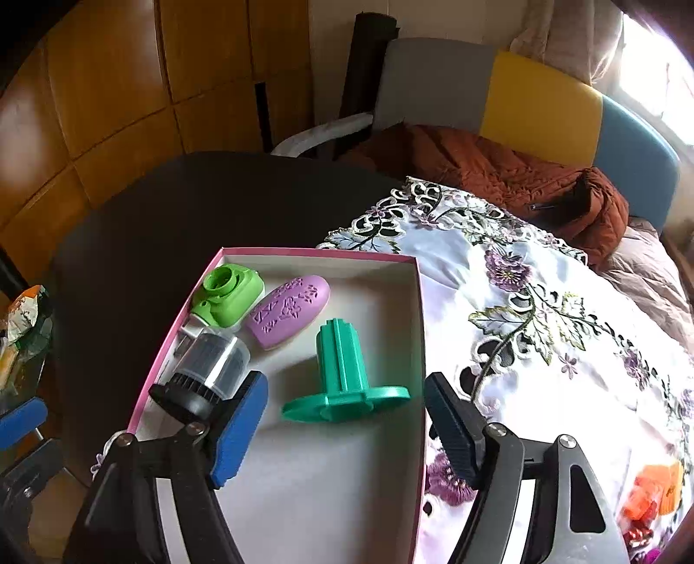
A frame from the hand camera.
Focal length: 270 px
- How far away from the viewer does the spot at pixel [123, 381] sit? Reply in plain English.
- I'd estimate 18.0 cm.
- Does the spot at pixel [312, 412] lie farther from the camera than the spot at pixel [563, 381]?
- No.
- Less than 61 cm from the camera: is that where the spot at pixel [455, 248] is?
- Yes.
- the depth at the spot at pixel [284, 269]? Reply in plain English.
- Estimated at 24.6 cm.
